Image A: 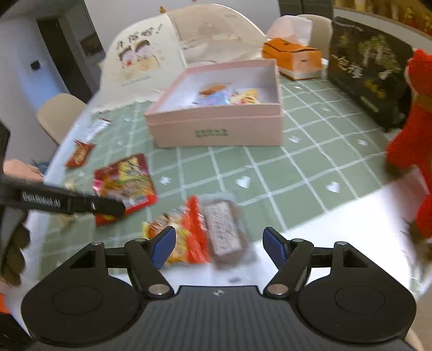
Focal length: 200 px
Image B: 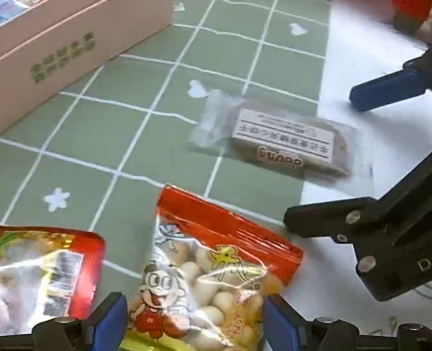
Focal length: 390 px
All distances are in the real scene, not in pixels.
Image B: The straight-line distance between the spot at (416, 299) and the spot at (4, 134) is 254 millimetres.
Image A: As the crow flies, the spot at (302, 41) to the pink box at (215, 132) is 323 millimetres.
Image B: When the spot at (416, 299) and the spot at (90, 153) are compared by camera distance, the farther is the spot at (90, 153).
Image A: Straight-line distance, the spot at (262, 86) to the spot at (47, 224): 513 millimetres.
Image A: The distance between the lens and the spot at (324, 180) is 214 millimetres.
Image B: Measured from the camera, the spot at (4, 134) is 217 millimetres away.
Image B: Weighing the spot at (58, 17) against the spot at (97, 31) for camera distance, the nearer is the spot at (58, 17).
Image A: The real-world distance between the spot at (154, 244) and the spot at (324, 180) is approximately 199 millimetres.
